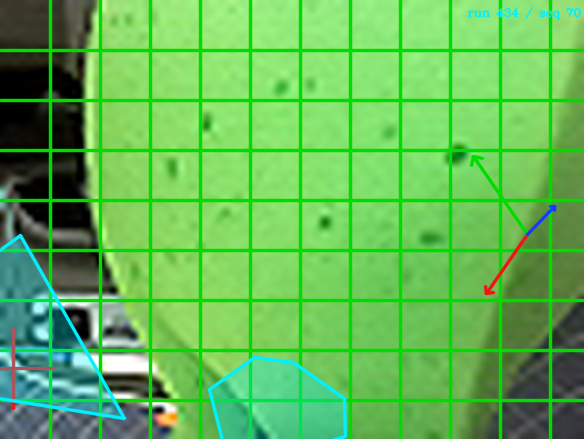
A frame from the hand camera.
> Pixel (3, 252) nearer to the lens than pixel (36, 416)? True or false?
True
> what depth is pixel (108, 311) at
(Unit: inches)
17.9 inches
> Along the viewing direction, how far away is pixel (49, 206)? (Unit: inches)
17.5 inches
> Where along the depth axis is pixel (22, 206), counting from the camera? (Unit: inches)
16.8 inches
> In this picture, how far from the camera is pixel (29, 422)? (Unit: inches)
36.1 inches
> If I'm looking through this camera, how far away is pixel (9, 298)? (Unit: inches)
18.7 inches
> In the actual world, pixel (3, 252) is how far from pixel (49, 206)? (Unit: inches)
2.8 inches
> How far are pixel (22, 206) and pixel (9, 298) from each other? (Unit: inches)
3.9 inches
